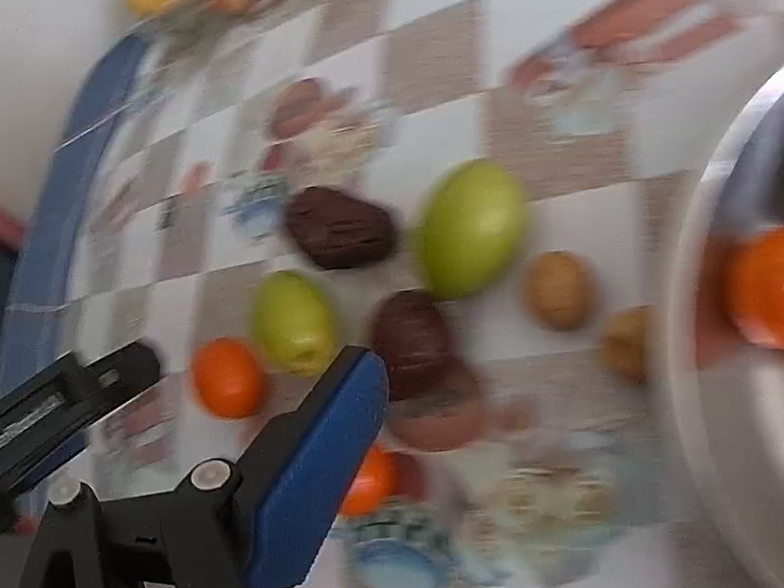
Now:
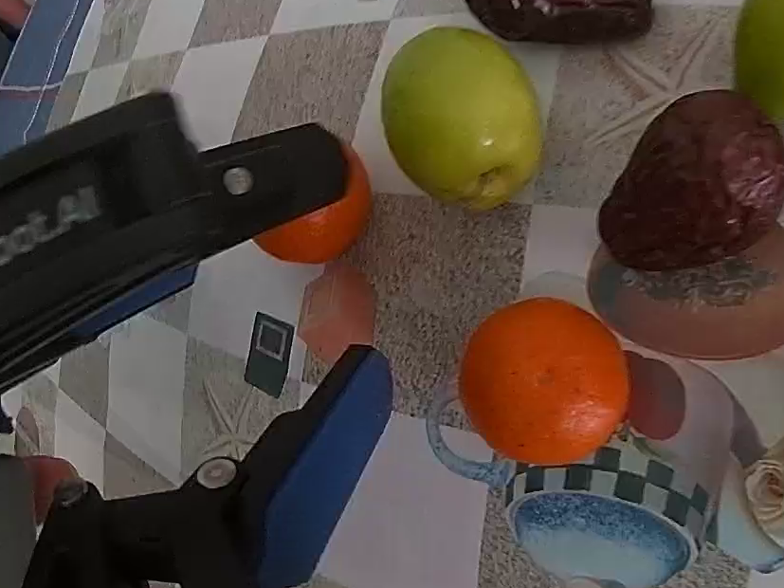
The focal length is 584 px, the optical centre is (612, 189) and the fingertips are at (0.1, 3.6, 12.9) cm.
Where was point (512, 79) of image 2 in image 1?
[309, 299]
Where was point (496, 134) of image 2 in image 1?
[300, 334]
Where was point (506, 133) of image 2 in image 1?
[307, 332]
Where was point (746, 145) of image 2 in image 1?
[411, 322]
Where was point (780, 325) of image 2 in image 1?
[473, 426]
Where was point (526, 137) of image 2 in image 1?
[322, 332]
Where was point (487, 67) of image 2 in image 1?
[293, 295]
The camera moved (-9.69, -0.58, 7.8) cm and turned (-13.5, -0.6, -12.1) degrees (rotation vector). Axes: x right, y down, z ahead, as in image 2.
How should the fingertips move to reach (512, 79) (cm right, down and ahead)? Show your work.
Same point in image 1: (309, 299)
Lens distortion: too large to triangulate
Depth ~ 12.9 cm
Right of the camera = (x - centre x) * depth / focal length = (512 - 612) * 12.9 / 584 = -2.2 cm
Down from the camera = (y - centre y) * depth / focal length = (79 - 189) * 12.9 / 584 = -2.4 cm
From the fingertips = (right, down, depth) - fingertips = (-2.2, -2.4, 12.9) - (0.1, 3.6, 12.9) = (-2.3, -6.0, 0.0) cm
Is that point where the fingertips would close? no
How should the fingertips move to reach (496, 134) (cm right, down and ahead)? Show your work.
Same point in image 1: (300, 334)
Lens distortion: too large to triangulate
Depth ~ 12.5 cm
Right of the camera = (x - centre x) * depth / focal length = (496 - 612) * 12.5 / 584 = -2.5 cm
Down from the camera = (y - centre y) * depth / focal length = (134 - 189) * 12.5 / 584 = -1.2 cm
From the fingertips = (right, down, depth) - fingertips = (-2.5, -1.2, 12.5) - (0.1, 3.6, 12.9) = (-2.6, -4.8, -0.4) cm
Is that point where the fingertips would close? no
